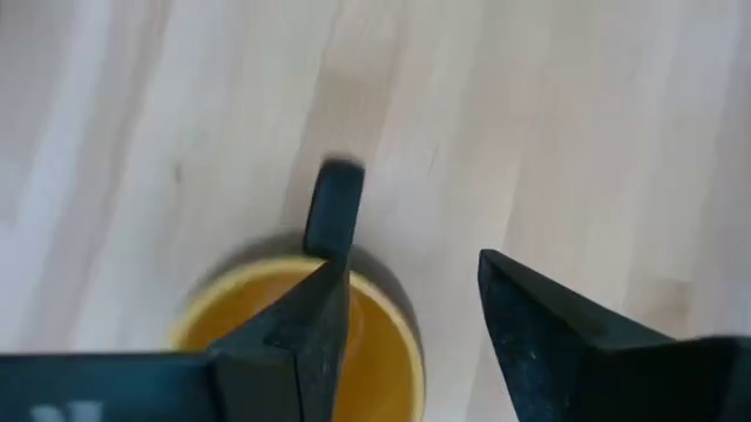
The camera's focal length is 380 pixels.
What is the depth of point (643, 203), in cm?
26.0
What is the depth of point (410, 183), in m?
0.24
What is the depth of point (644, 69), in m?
0.27
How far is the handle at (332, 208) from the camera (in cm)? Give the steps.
Physical size ~ 2.8 cm
Edges: (311, 204), (357, 213)
Size in the image = sqrt((357 - 311)**2 + (213 - 204)**2) = 47 px
Depth = focal length * physical size / size in the image = 380 * 2.8 / 47 = 22.6 cm
